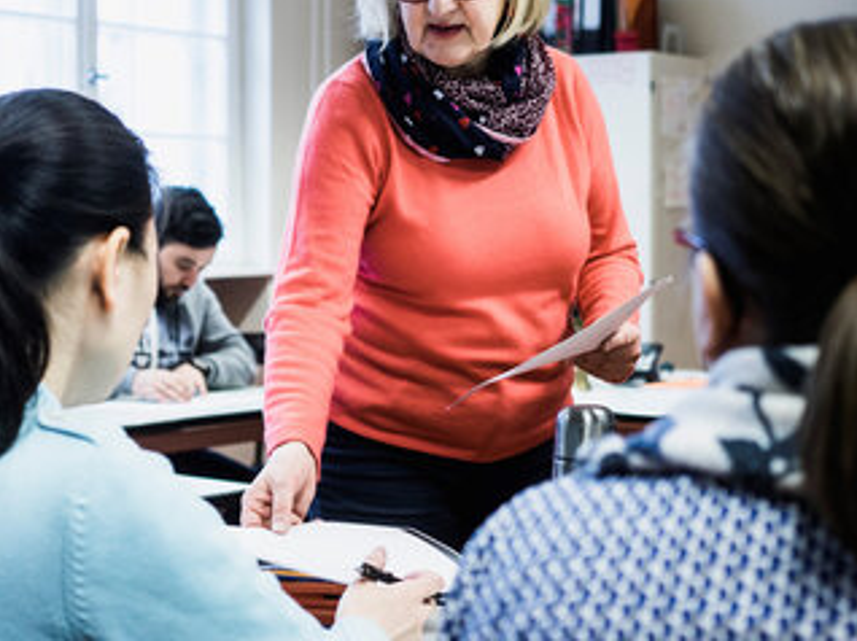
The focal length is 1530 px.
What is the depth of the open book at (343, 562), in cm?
154.3
